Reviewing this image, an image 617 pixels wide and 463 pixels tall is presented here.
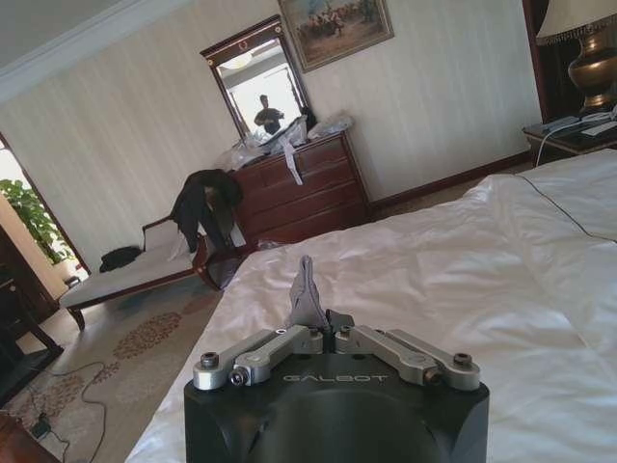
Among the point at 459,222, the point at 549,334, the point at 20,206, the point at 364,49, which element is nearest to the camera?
the point at 549,334

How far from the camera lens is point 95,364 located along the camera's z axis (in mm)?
2933

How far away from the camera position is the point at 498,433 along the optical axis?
2.025 ft

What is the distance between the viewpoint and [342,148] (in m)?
3.025

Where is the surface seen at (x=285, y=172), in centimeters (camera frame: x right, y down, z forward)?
(-15.3, -52.1, 315.6)

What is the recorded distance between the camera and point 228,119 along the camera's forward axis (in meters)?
3.539

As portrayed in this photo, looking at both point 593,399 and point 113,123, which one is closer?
point 593,399

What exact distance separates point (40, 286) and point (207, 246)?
290.8 cm

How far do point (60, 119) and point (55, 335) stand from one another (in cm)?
221.4

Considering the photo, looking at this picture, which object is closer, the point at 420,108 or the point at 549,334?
the point at 549,334

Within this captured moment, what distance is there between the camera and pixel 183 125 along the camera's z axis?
3618mm

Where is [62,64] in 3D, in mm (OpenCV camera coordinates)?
(-2286, -1612, 3526)

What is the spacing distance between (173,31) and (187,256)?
6.532ft

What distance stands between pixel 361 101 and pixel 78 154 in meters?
2.905

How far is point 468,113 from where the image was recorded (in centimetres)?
326.6

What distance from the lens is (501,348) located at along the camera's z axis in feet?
2.524

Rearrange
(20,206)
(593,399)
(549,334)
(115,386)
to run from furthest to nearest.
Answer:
(20,206), (115,386), (549,334), (593,399)

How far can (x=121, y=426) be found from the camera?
2077 mm

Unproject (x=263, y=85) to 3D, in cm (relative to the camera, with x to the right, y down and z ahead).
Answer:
(-36.0, -132.6, 334.2)

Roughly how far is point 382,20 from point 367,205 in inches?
59.93

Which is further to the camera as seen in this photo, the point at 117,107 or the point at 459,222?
the point at 117,107

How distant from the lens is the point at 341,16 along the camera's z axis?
3.092 meters

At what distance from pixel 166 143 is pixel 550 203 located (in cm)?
341.4
